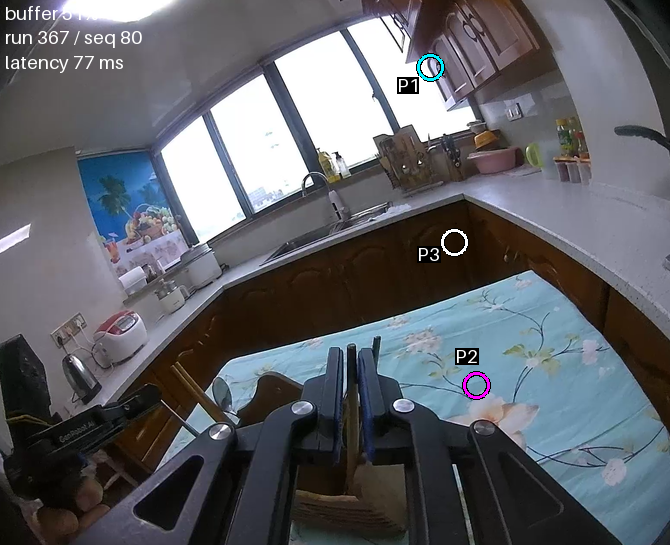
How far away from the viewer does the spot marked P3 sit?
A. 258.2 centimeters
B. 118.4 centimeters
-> B
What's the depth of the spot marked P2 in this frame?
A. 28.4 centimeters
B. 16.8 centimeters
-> A
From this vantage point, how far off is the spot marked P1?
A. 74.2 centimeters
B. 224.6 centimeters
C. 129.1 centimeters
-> C
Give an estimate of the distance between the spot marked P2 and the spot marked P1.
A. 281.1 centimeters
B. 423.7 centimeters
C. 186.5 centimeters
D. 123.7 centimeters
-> C
